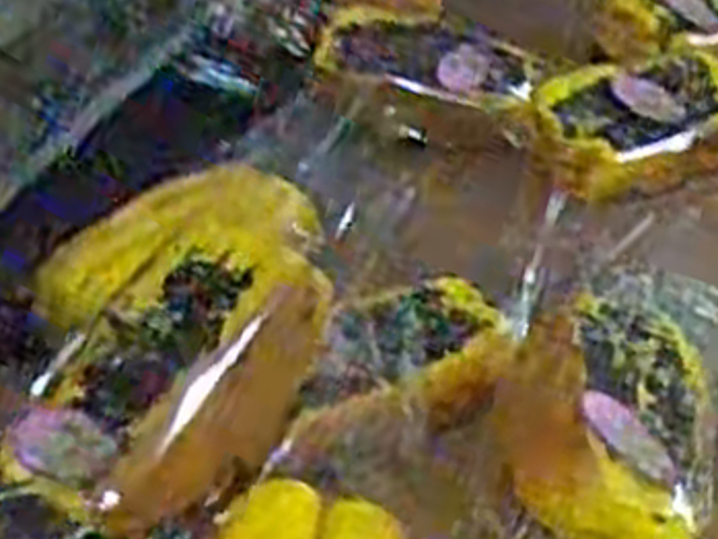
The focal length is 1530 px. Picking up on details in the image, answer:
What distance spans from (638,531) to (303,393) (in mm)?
129

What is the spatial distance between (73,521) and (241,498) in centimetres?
5.3

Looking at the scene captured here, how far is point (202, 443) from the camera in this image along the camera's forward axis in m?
0.526

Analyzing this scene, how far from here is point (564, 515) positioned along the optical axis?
1.627 ft

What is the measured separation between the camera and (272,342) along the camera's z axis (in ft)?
1.783

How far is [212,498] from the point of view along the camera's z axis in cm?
51.6

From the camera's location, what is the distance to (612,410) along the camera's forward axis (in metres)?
0.515

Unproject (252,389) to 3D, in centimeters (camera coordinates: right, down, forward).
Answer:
(-3.7, 4.2, 53.7)

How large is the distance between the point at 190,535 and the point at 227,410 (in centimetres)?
4.7

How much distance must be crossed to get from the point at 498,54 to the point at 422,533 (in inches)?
13.46

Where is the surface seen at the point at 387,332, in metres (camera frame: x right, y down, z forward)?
(0.011, 0.023, 0.575)

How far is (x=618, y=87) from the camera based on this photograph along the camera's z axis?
76.4cm

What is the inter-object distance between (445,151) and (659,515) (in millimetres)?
309

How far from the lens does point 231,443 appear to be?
52.8 cm

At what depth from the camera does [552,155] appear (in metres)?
0.730

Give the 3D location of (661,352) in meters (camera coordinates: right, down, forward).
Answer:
(0.114, 0.031, 0.570)

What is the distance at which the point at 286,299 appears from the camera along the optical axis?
21.58 inches
